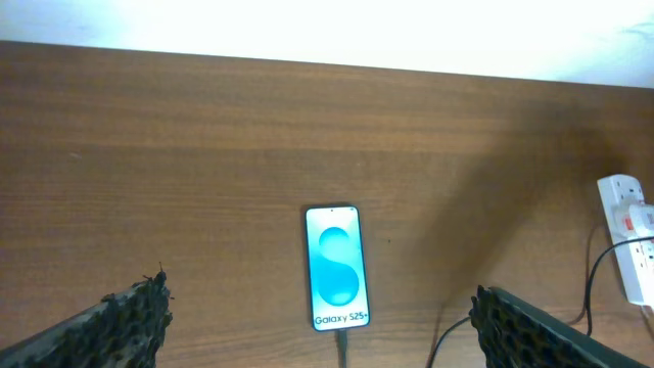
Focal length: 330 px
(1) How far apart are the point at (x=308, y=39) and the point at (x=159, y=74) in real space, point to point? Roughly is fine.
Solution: 22 centimetres
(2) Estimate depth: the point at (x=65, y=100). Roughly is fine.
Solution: 44 centimetres
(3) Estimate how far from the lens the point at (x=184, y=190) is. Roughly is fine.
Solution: 44 centimetres
